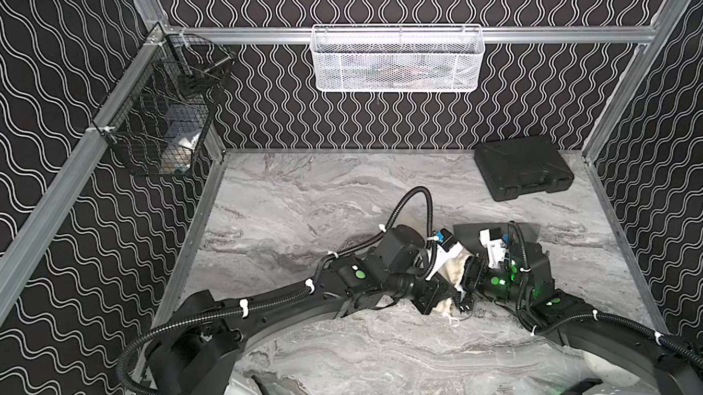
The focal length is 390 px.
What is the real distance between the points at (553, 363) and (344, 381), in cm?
45.0
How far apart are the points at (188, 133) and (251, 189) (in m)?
0.32
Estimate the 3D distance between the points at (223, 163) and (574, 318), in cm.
105.6
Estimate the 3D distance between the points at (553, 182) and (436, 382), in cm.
62.1
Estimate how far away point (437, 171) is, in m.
1.19
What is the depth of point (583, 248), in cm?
101.4
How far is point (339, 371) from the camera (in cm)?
82.7
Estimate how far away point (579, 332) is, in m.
0.59
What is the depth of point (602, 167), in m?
1.21
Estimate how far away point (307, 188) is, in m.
1.14
